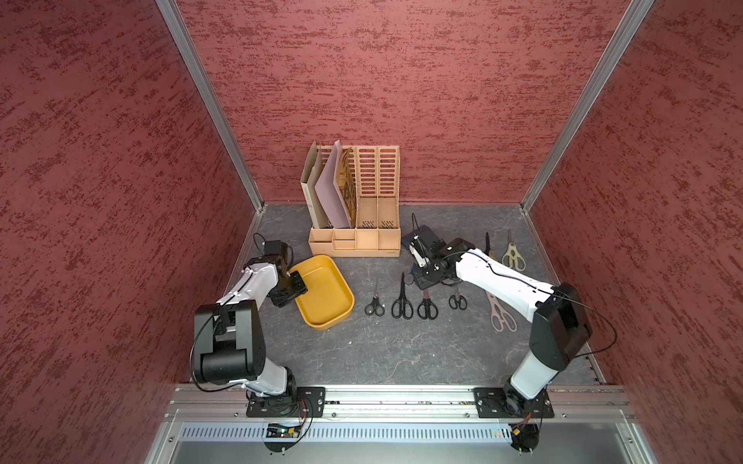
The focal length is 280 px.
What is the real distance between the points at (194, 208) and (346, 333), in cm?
60.2
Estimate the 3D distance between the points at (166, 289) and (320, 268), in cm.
44.5
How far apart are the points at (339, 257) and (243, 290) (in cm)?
54.4
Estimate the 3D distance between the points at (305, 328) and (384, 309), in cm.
25.8
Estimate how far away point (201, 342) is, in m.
0.45
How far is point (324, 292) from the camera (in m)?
0.96
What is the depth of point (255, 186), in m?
1.19
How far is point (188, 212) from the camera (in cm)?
81.9
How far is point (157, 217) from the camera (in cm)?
70.6
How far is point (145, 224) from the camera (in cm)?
67.0
